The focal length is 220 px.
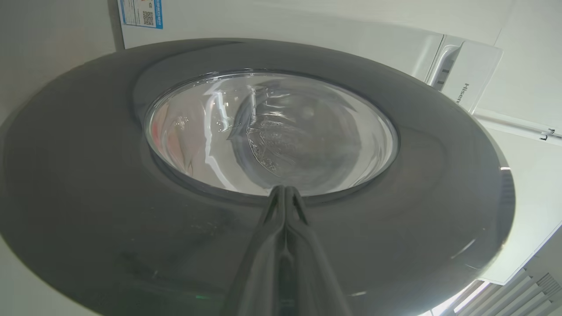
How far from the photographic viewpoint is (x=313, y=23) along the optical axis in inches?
14.86

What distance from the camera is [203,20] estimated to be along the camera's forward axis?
40.6 cm

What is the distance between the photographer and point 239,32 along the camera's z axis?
0.412 meters

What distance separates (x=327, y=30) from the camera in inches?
14.78

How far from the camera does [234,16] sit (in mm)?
393

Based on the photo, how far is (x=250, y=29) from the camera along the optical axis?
1.344ft

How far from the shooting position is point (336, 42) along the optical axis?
0.381 meters

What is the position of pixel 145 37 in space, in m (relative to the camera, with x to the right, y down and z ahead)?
(-0.287, -0.244, 0.442)

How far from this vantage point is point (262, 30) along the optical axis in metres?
0.406

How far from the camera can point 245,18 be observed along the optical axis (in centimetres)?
39.4
